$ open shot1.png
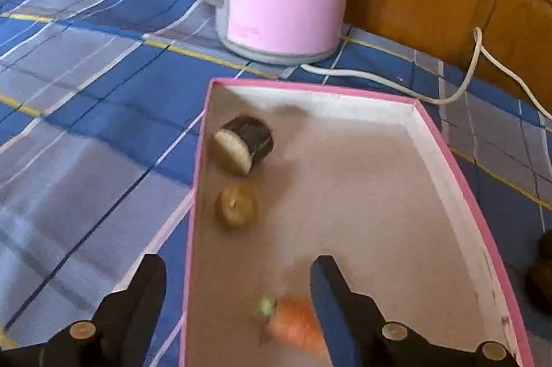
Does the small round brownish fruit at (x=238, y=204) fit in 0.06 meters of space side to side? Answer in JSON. {"estimate": true}
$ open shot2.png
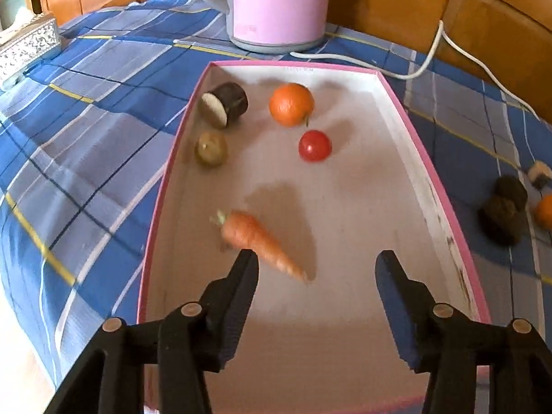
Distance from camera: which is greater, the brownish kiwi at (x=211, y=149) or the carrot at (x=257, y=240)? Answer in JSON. {"estimate": "brownish kiwi"}
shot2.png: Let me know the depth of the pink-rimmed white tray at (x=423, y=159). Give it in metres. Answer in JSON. {"estimate_m": 0.213}
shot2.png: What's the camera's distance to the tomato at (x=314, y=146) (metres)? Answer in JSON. {"estimate_m": 0.215}
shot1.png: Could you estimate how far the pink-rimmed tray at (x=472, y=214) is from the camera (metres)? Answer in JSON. {"estimate_m": 0.205}
